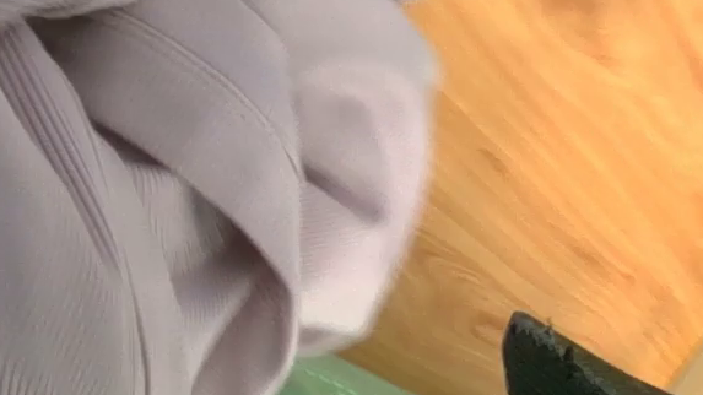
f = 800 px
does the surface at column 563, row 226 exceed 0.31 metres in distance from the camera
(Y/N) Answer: Y
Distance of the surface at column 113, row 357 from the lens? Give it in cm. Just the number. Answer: 10.9
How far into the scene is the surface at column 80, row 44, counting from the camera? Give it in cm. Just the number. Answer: 13.8
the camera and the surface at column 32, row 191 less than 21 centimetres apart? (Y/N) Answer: Y
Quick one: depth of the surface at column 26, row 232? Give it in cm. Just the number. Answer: 10.0
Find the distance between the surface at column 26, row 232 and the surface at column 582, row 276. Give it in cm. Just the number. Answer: 52.8
